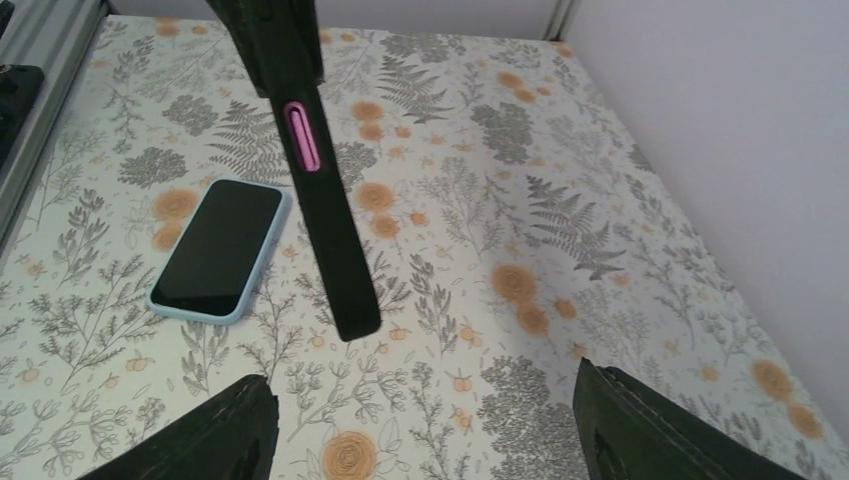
Question: Tell me the coordinates of the phone in the camera's frame of reference, where the axes are x forward, y left, z up, in centimetres.
Answer: (37.3, 18.5, -1.9)

